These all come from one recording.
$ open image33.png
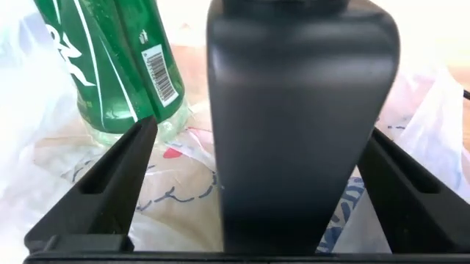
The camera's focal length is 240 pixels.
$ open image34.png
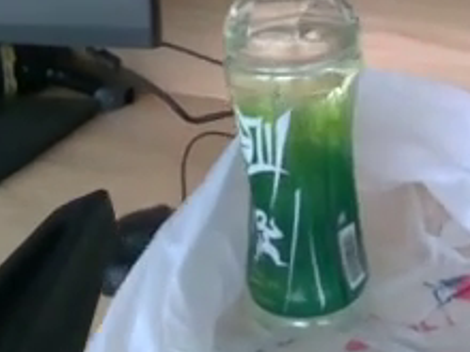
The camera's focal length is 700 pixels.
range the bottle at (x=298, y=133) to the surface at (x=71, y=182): 323 millimeters
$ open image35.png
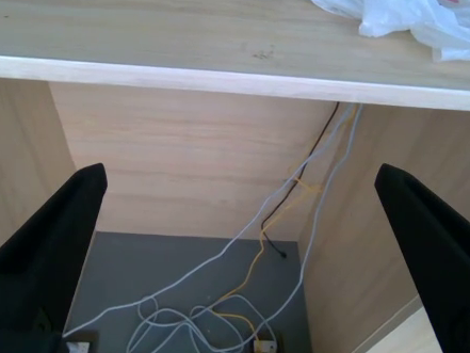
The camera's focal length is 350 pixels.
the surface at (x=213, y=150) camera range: 990 millimeters
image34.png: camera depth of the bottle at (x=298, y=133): 336 millimeters
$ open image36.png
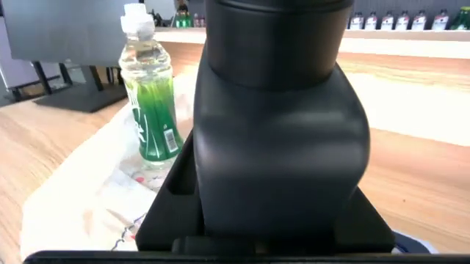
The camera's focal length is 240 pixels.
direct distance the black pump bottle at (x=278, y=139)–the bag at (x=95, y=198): 324 millimeters
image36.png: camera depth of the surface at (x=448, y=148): 406 millimeters
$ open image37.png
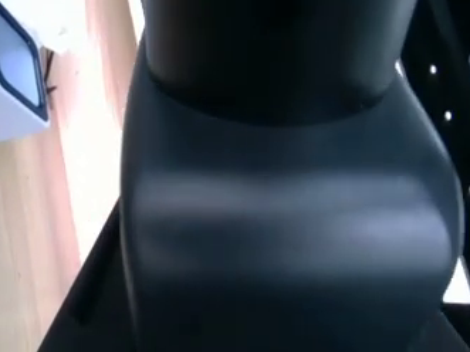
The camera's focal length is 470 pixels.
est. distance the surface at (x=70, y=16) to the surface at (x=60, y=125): 184 millimeters
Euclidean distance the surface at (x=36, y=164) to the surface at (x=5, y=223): 163 millimeters
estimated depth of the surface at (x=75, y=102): 783 millimeters
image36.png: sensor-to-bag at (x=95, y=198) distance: 306 millimeters
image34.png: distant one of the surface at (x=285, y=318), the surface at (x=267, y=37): the surface at (x=285, y=318)
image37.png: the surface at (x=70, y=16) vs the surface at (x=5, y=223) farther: the surface at (x=70, y=16)
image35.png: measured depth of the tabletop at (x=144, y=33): 318 millimeters
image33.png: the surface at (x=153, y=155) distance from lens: 161 millimeters
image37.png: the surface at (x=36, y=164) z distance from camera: 588 millimeters
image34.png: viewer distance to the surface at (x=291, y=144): 340 millimeters
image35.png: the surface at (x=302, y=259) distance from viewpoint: 1215 millimeters
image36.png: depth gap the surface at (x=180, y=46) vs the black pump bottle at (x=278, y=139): 615 millimeters
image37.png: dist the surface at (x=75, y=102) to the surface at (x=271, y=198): 787 millimeters
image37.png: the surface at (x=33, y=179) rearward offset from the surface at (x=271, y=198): 506 millimeters
